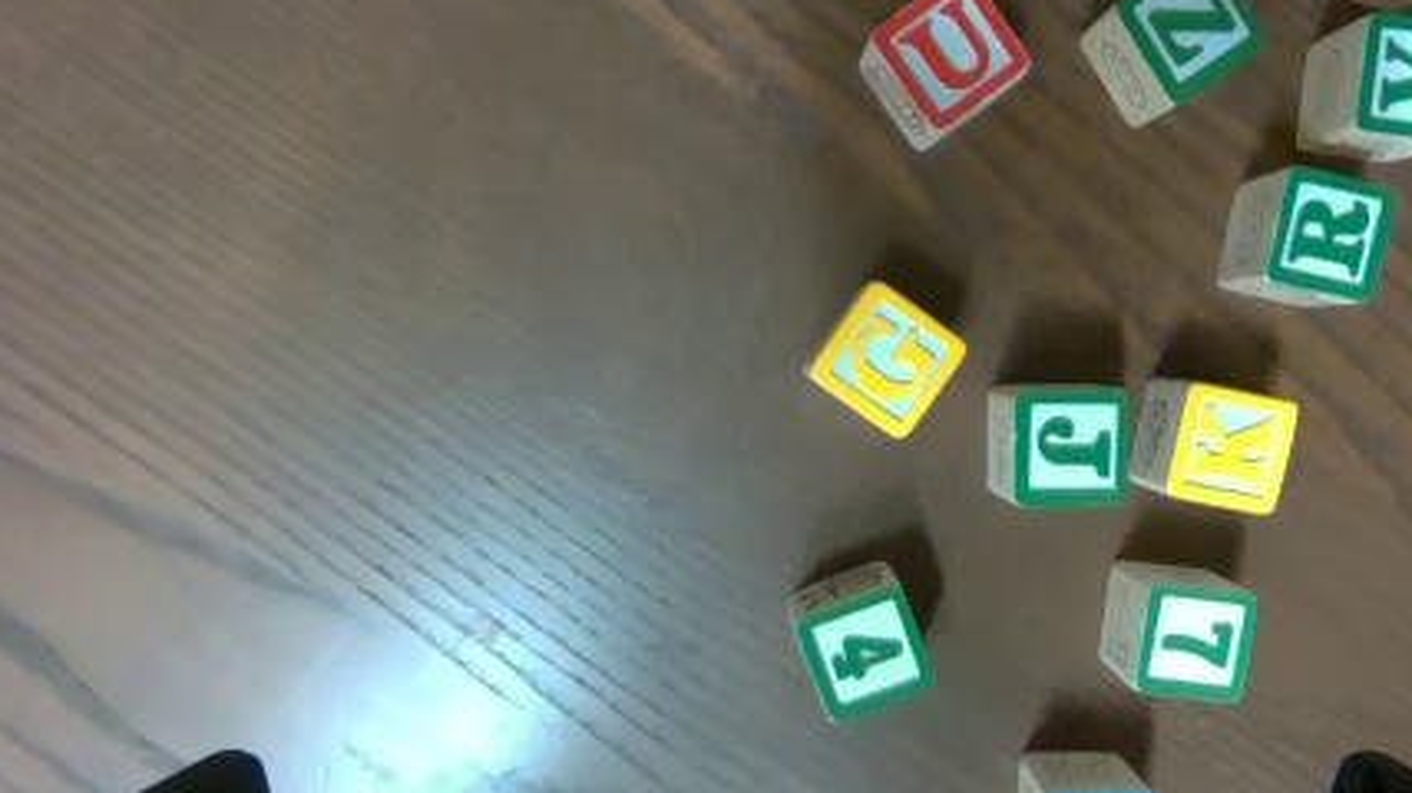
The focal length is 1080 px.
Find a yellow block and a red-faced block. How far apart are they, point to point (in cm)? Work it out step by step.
Yellow block: at (887, 358), depth ≈ 27.0 cm
Red-faced block: at (947, 57), depth ≈ 26.5 cm
Offset across the image ≈ 7.5 cm
Depth offset = 27.0 - 26.5 = 0.5 cm
Distance = sqrt(offset across the image^2 + depth offset^2) = sqrt(7.5^2 + 0.5^2) = 7.5 cm
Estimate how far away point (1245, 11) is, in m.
0.27
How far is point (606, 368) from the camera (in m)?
0.30
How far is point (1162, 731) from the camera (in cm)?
31.3
